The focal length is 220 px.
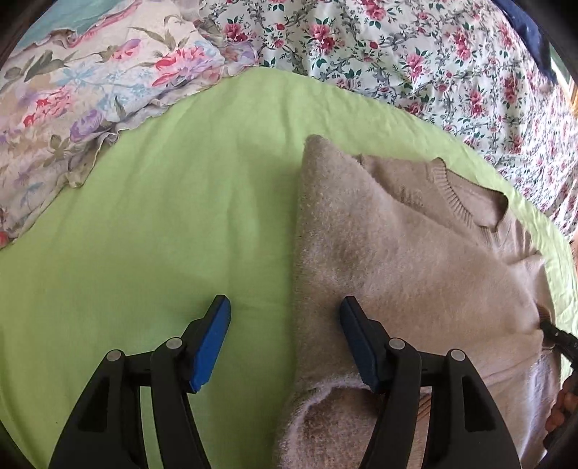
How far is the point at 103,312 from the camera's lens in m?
0.101

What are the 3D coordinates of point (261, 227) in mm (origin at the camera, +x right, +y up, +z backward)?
(-16, 10, -150)

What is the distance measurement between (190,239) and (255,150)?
0.316 feet

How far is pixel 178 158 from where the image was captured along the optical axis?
0.544 ft

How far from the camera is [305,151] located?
0.153 meters

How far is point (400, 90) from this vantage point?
0.271 m

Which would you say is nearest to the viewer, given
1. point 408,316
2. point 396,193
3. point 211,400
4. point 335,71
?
point 211,400

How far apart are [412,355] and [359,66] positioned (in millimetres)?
375

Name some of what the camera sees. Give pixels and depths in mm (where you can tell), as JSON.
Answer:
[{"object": "lime green sheet", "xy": [162, 216], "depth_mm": 141}, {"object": "small beige knit sweater", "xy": [397, 252], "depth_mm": 139}, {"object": "pastel floral pillow", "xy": [90, 83]}, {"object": "flowered quilt", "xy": [397, 54]}]

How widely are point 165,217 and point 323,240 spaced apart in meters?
0.108

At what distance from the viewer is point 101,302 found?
0.104 meters

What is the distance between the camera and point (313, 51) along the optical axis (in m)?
0.243

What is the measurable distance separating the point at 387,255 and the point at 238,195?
11.2 cm

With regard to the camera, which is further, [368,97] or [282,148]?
[368,97]

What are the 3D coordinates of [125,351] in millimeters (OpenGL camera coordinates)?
(-93, -63, -94)

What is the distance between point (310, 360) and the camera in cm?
10.4

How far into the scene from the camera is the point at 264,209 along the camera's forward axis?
0.514ft

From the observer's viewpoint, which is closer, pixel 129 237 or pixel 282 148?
pixel 129 237
